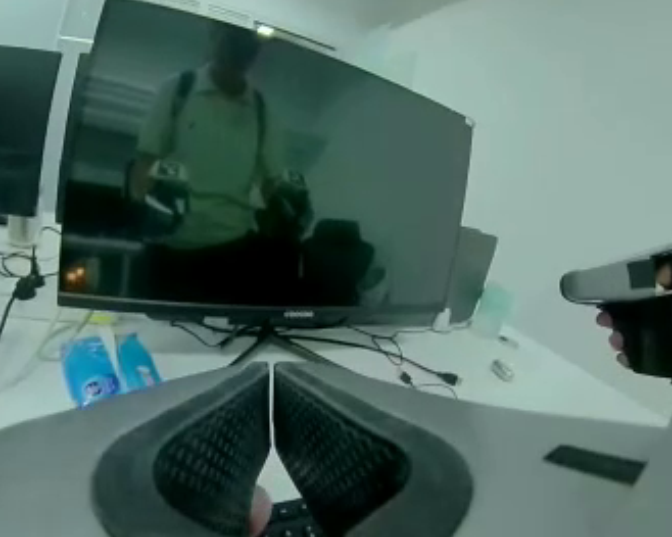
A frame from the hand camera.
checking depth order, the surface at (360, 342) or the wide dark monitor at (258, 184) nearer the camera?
wide dark monitor at (258, 184)
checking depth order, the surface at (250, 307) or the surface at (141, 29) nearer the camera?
surface at (141, 29)
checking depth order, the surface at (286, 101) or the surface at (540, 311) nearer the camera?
surface at (286, 101)
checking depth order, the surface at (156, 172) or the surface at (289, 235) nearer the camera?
surface at (156, 172)
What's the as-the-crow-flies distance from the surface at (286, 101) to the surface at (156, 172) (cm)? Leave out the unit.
18.1
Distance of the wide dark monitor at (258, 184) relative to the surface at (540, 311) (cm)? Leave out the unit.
158.7
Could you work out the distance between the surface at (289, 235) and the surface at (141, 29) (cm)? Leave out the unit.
30.4
